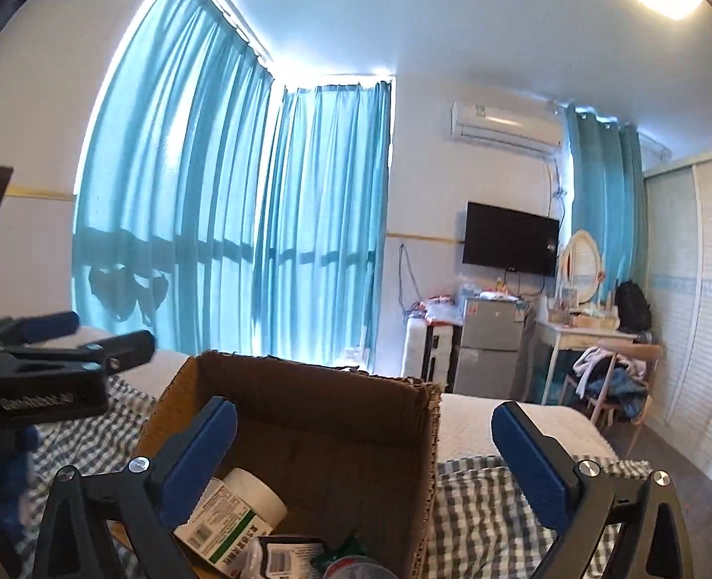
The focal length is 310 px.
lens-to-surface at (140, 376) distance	0.49m
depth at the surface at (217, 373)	0.33m
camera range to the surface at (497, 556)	0.21m
